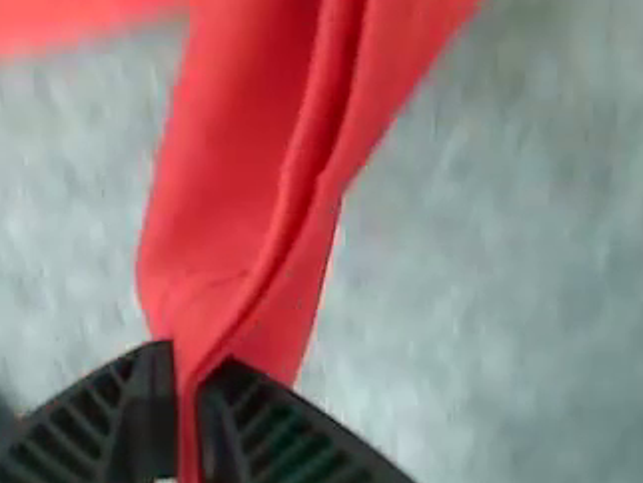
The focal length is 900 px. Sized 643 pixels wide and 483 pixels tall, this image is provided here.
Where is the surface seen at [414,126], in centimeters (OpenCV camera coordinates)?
(2.4, -3.0, 23.9)

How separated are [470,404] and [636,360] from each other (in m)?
0.044

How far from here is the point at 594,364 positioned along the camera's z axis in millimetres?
246

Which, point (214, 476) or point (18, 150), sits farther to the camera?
point (18, 150)

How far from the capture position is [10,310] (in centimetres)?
25.6

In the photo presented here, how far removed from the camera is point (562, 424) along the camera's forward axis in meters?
0.249

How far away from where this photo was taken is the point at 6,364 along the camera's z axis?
259 millimetres

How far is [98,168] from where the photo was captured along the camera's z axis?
24.6cm

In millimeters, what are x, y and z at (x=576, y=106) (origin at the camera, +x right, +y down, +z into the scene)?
(64, -34, 236)

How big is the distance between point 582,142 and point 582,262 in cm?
3.1

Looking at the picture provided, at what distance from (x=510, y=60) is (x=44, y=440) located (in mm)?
167

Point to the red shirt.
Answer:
[298,94]

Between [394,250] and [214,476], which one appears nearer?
[214,476]

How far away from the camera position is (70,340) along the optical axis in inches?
10.09

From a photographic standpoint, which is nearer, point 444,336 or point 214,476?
point 214,476

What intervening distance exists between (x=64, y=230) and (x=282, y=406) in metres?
0.154

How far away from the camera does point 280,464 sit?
0.103m

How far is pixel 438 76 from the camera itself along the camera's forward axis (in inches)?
9.31
